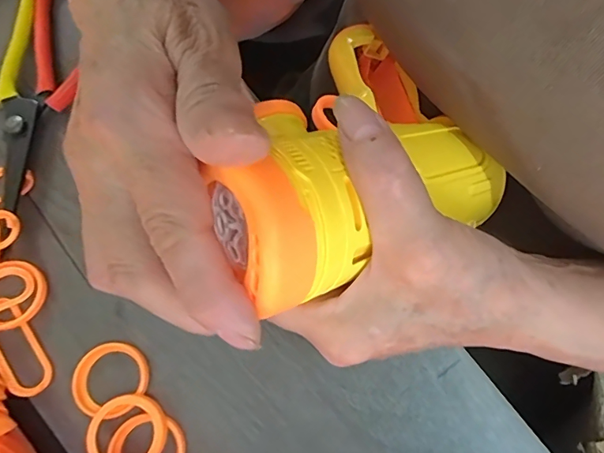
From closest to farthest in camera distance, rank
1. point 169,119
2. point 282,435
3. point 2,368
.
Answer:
point 169,119 < point 282,435 < point 2,368

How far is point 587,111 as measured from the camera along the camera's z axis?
0.455 feet

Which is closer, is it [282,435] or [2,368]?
[282,435]

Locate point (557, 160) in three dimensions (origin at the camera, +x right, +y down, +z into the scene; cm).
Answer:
(9.3, -2.4, 15.4)

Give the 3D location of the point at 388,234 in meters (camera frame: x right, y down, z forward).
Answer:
(0.028, 0.003, 0.146)

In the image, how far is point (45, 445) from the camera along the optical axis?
24.8cm

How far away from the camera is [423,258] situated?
14.2cm

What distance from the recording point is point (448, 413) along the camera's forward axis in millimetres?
219

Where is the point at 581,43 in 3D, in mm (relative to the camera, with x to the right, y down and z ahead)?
(89, -58, 134)

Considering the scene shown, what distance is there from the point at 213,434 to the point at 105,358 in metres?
0.067

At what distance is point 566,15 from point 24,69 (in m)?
0.289

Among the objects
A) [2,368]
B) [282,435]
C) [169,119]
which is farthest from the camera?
[2,368]

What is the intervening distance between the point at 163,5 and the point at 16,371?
202 millimetres

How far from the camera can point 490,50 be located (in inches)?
6.06

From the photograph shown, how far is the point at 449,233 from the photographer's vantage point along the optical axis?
0.469ft

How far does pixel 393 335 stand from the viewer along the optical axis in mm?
162

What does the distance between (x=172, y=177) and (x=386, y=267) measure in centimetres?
7.2

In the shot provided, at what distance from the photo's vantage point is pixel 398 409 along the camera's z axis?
8.78 inches

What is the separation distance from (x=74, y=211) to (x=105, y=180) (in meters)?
0.146

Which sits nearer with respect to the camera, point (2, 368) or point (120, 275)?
point (120, 275)

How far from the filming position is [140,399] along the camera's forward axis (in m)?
0.239

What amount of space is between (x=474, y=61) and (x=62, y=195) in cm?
23.1

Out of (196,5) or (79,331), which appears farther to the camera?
(79,331)
